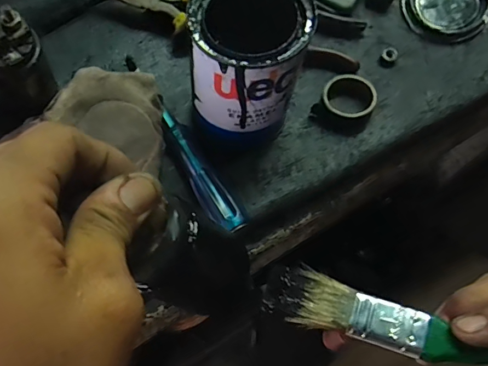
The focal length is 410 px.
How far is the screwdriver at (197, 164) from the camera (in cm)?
32.7
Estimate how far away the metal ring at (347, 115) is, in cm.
35.2
